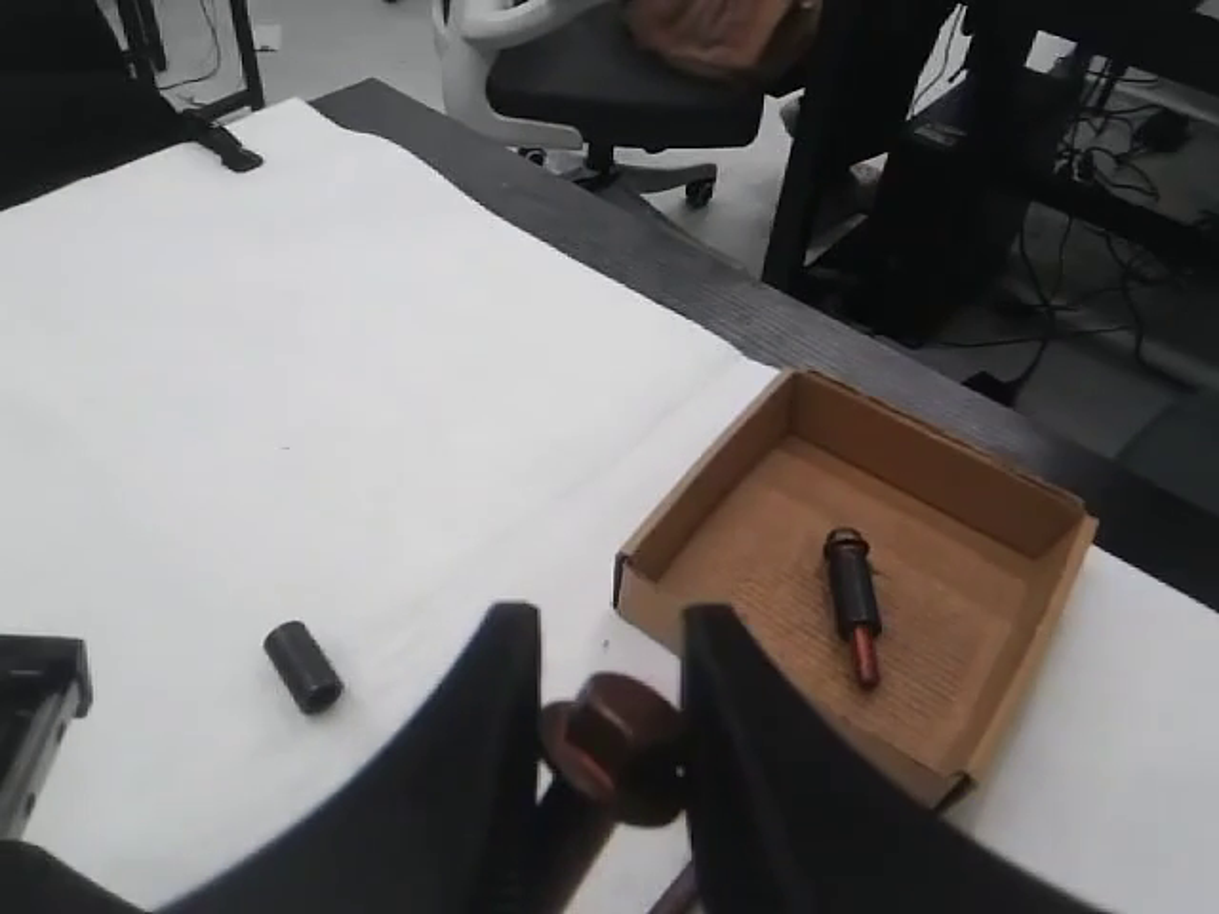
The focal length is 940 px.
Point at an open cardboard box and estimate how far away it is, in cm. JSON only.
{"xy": [686, 499], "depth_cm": 41.2}
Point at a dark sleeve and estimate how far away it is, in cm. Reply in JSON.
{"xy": [852, 600], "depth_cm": 40.4}
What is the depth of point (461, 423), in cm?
48.3
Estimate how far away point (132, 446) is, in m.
0.455
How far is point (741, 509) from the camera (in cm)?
45.4
